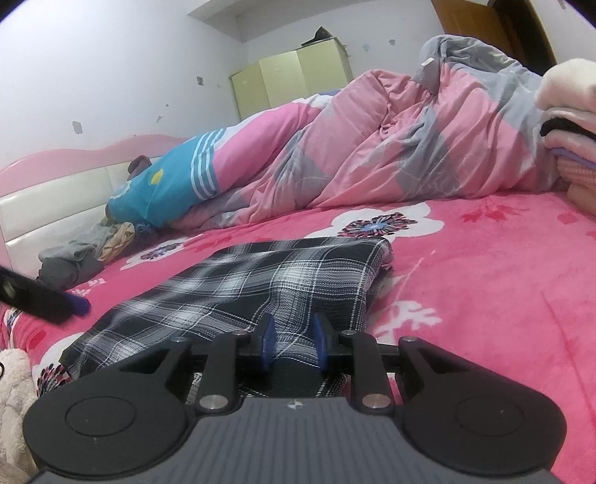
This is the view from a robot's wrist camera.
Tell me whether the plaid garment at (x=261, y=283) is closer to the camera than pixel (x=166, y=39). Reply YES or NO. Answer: YES
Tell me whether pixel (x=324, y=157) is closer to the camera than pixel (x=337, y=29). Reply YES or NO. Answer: YES
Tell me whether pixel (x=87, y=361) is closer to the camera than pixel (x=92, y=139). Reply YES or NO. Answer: YES
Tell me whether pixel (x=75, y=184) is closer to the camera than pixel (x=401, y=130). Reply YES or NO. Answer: NO
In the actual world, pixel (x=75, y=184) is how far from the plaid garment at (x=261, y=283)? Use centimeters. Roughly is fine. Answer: about 131 cm
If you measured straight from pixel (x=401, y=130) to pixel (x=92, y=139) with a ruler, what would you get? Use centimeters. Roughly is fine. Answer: about 144 cm
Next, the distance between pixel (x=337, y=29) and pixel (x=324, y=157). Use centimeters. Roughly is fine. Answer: about 240 cm
